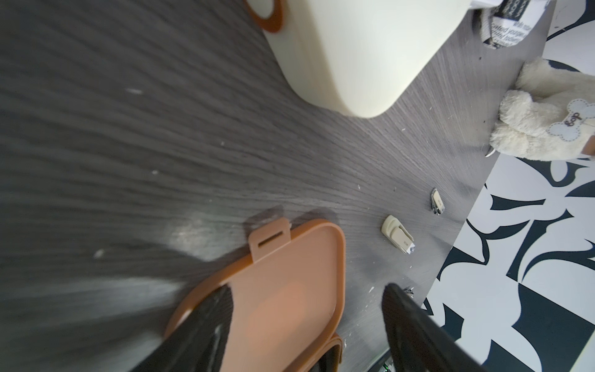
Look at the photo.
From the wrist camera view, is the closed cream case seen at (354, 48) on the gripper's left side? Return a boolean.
false
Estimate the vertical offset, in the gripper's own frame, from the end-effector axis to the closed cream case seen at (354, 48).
up: 9.3 cm
